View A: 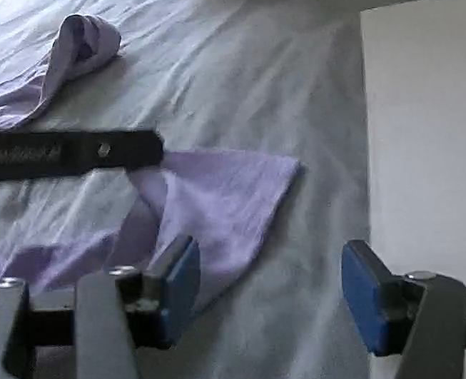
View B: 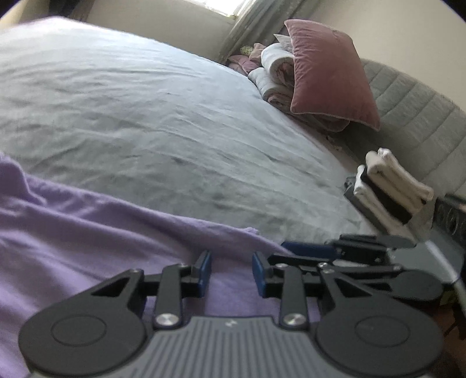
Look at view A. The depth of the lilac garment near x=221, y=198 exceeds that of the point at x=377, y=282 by 12 centimeters.
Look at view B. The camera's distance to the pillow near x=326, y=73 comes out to 70 centimeters.
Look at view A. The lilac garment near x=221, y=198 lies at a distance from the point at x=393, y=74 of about 9 centimeters.
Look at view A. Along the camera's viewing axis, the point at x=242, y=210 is 21 centimeters out.
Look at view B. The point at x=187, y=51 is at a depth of 185 centimeters.
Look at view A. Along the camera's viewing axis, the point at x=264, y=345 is 17 centimeters out.
